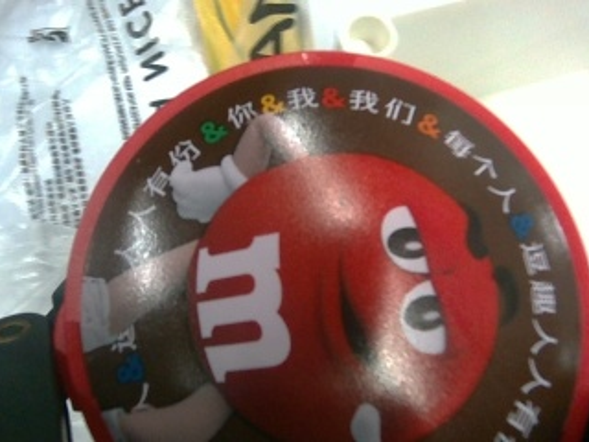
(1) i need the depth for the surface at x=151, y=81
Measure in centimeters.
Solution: It's 20.7 centimeters away.
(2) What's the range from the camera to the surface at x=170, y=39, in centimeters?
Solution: Somewhere near 21.1 centimeters.
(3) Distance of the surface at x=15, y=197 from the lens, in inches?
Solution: The surface at x=15, y=197 sits about 7.1 inches away.
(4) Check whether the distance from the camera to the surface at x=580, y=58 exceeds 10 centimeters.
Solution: yes
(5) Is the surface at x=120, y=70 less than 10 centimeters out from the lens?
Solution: no
